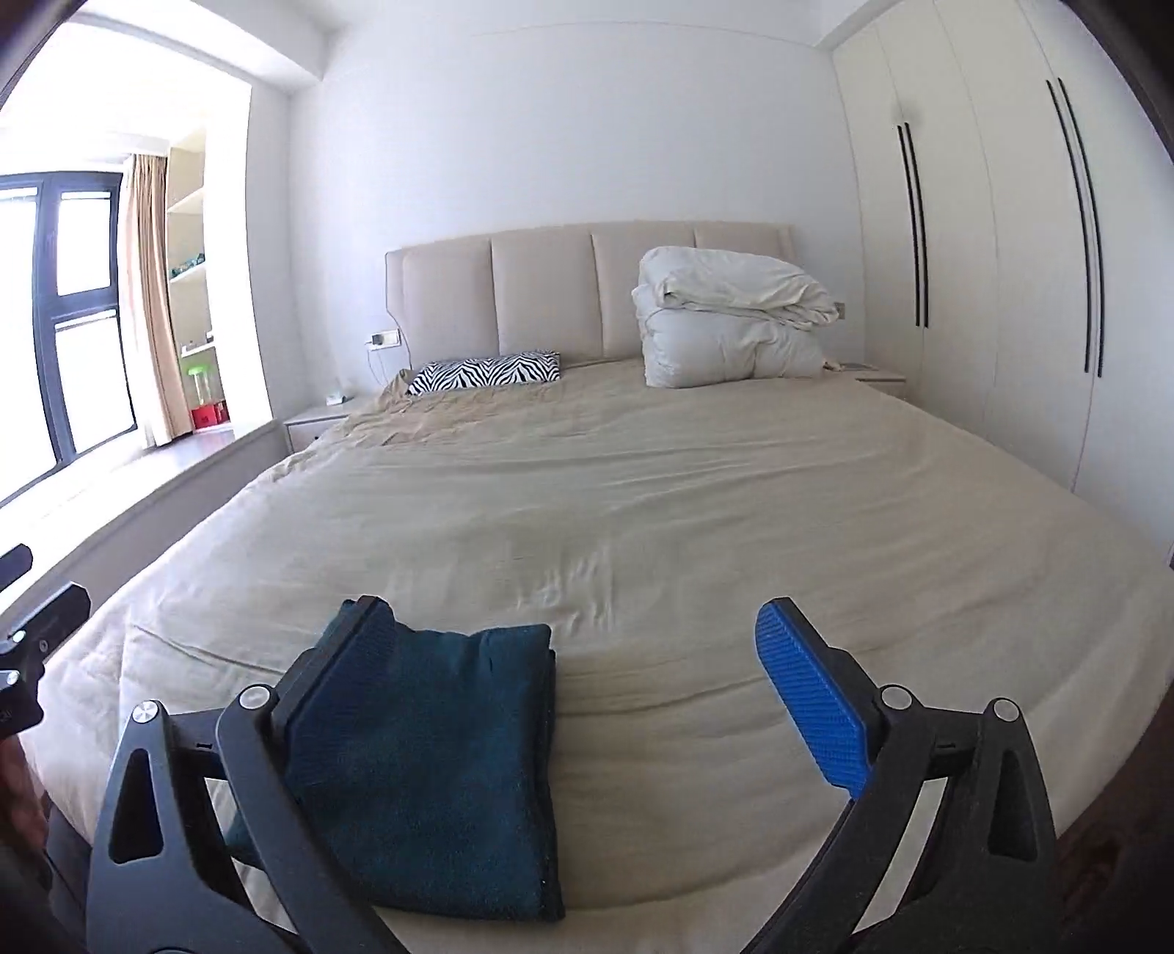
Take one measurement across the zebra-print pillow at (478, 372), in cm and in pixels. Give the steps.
Real size ≈ 60.6 cm
Edge pixels: (412, 379), (558, 365)
Apparent size = √((558 - 412)² + (379 - 365)²) = 147 px
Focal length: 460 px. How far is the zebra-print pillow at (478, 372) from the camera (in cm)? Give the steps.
Distance = focal length · real size / apparent size = 460 · 60.6 / 147 = 189.6 cm
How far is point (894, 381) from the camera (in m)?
1.763
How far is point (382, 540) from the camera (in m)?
0.658
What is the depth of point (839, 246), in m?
1.885
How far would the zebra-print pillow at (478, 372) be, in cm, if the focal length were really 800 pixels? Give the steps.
Distance = focal length · real size / apparent size = 800 · 60.6 / 147 = 329.8 cm
